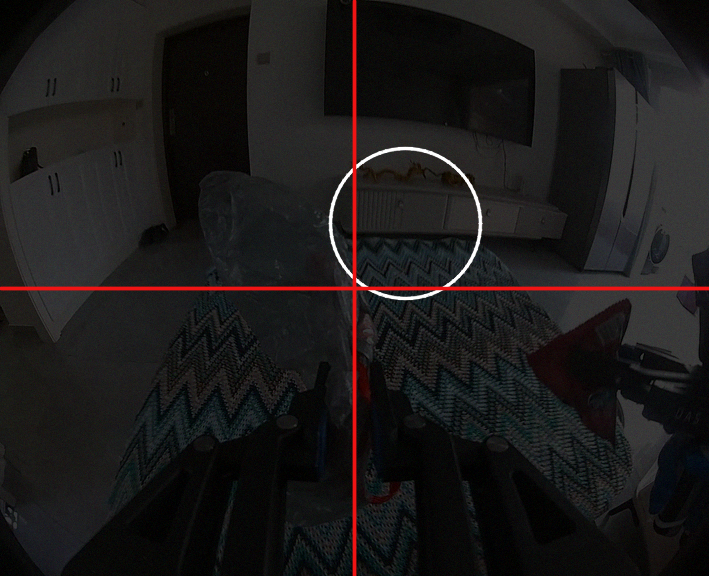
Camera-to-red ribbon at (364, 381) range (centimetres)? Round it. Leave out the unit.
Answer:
10
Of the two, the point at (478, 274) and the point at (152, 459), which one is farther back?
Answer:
point at (478, 274)
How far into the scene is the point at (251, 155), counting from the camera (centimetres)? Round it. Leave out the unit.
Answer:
152
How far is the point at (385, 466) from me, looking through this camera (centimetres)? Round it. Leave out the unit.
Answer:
6
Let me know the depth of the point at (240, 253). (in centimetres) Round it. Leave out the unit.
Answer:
12
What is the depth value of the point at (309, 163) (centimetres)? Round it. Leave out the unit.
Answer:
158
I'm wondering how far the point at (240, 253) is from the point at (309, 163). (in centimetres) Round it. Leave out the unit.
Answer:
170
